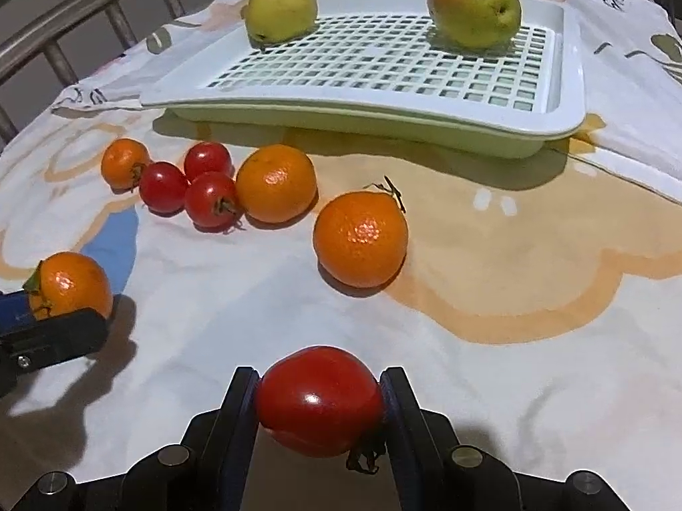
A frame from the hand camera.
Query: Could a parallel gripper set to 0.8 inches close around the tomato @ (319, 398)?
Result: No
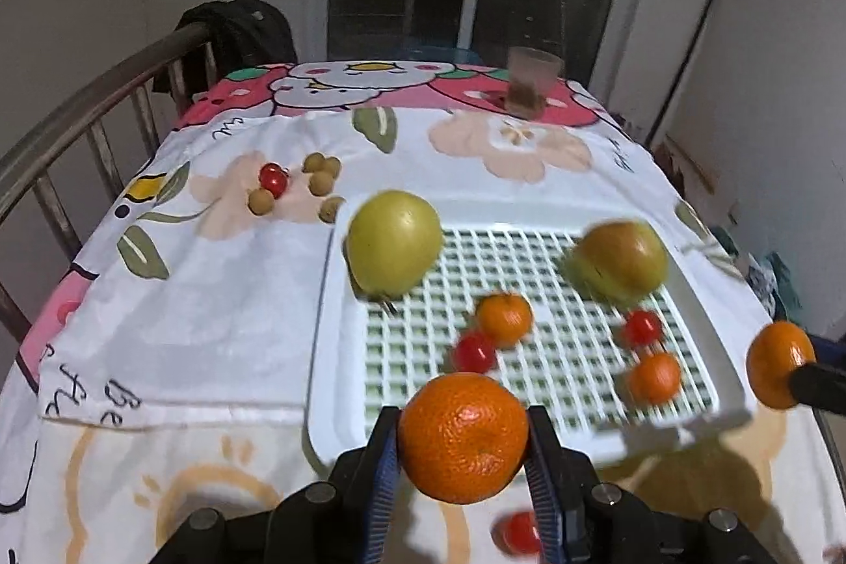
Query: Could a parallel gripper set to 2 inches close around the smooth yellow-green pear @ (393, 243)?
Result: No
